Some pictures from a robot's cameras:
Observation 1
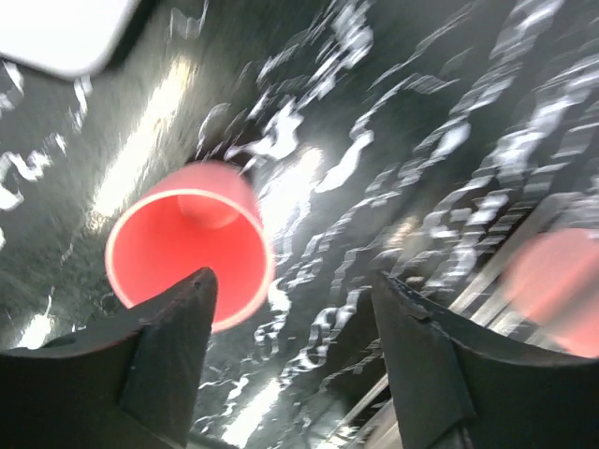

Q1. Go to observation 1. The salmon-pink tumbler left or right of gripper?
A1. left

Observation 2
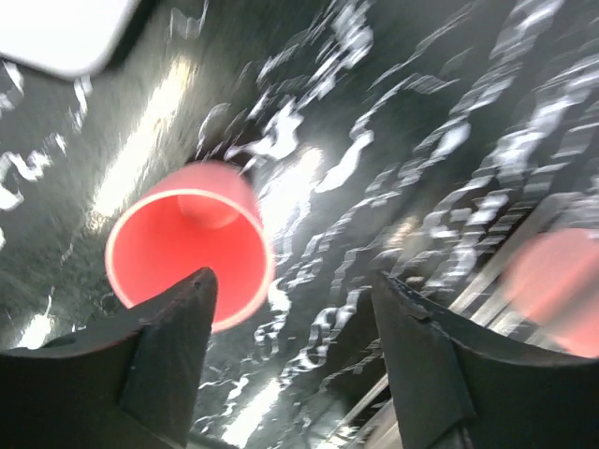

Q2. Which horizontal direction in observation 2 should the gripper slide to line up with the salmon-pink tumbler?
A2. left

